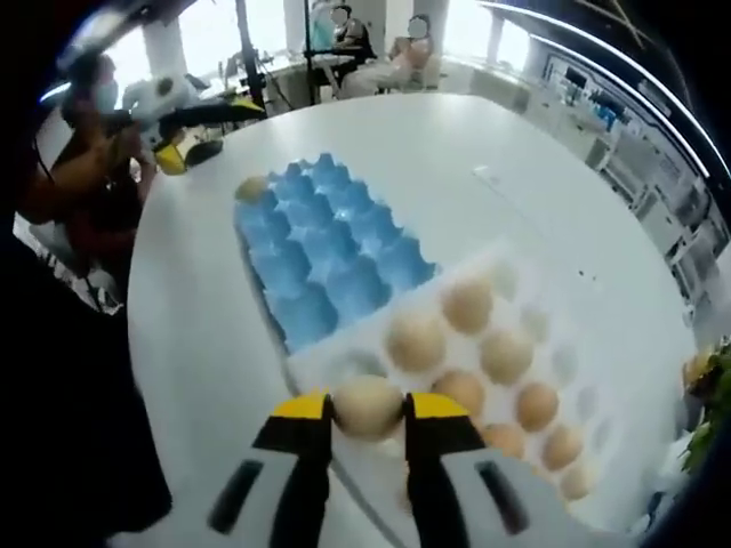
the depth at the spot at pixel (x=289, y=297) (mm)?
=> Approximately 192 mm
I want to know how far the spot at pixel (x=479, y=339) is from the spot at pixel (x=404, y=324). (Unit: mm)
=> Approximately 61 mm
Depth reading at the spot at pixel (x=338, y=222) (mm)?
=> Approximately 220 mm
